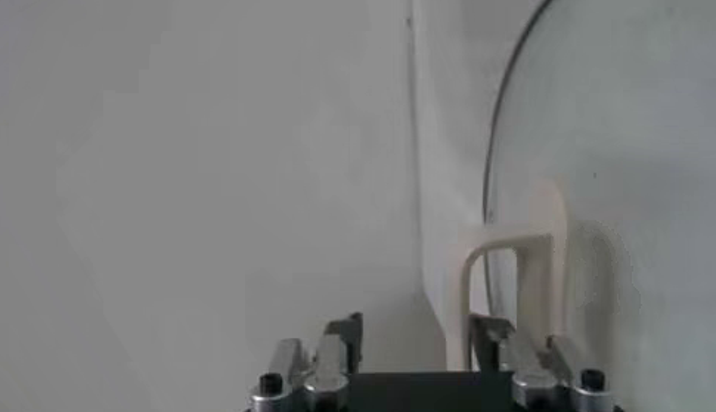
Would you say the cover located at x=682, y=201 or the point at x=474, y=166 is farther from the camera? the point at x=474, y=166
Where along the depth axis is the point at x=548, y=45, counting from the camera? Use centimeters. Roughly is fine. 23 cm
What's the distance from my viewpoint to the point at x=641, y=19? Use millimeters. 163 mm
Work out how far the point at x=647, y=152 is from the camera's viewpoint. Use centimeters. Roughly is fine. 17 cm
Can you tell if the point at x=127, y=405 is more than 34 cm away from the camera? yes
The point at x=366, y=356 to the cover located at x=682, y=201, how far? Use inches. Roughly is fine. 22 in
